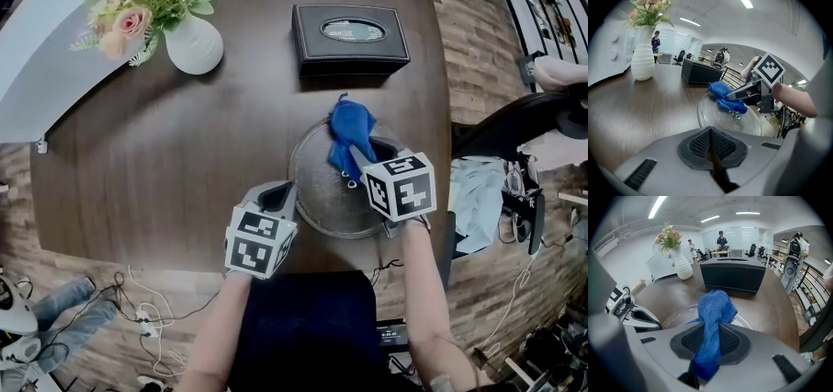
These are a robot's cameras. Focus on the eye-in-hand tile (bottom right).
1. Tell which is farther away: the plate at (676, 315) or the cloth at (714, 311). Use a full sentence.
Of the pair the plate at (676, 315) and the cloth at (714, 311), the one farther out is the plate.
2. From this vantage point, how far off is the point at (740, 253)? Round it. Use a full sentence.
The distance between the lens and the point at (740, 253) is 317 cm.
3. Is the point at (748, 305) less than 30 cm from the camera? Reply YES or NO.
YES
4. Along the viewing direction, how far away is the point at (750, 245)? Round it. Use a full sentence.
Measured from the camera, the point at (750, 245) is 282 cm away.
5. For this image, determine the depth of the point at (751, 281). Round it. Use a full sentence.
The point at (751, 281) lies at roughly 15 cm from the camera.
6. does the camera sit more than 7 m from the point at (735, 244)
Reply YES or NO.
NO
